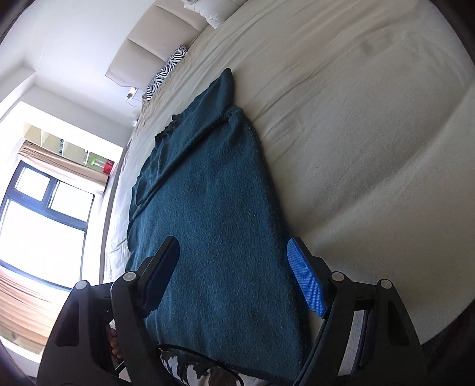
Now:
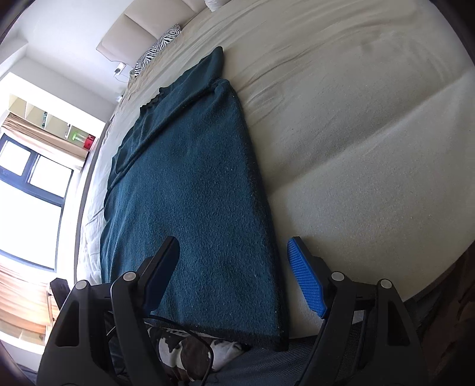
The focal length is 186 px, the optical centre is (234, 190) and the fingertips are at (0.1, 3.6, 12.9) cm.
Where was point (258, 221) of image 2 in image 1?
[283, 275]
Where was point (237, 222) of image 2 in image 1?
[262, 272]
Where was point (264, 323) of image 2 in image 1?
[289, 370]
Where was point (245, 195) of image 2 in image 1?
[269, 245]
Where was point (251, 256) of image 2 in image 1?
[277, 309]
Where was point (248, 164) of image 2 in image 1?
[271, 211]
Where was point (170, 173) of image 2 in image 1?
[191, 213]
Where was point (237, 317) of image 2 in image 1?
[264, 361]
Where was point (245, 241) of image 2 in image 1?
[271, 293]
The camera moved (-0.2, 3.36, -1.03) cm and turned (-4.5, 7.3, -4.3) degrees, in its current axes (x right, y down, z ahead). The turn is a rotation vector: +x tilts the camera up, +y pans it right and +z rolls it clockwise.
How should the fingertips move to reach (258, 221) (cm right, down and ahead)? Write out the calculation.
Match in image 1: (283, 275)
Lens distortion: too large to triangulate
Estimated depth ≈ 15.6 cm
Right of the camera = (x - centre x) × depth / focal length = (258 - 234) × 15.6 / 186 = 2.0 cm
Down from the camera = (y - centre y) × depth / focal length = (221 - 190) × 15.6 / 186 = 2.6 cm
From the fingertips = (right, down, depth) - fingertips = (2.0, 2.6, 15.6) - (0.1, 3.6, 12.9) = (1.9, -1.0, 2.7) cm
Is that point where the fingertips would close? no
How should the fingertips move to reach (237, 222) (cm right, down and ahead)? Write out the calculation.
Match in image 1: (262, 272)
Lens distortion: too large to triangulate
Estimated depth ≈ 17.3 cm
Right of the camera = (x - centre x) × depth / focal length = (237 - 234) × 17.3 / 186 = 0.3 cm
Down from the camera = (y - centre y) × depth / focal length = (222 - 190) × 17.3 / 186 = 3.0 cm
From the fingertips = (right, down, depth) - fingertips = (0.3, 3.0, 17.3) - (0.1, 3.6, 12.9) = (0.2, -0.6, 4.4) cm
Is that point where the fingertips would close? no
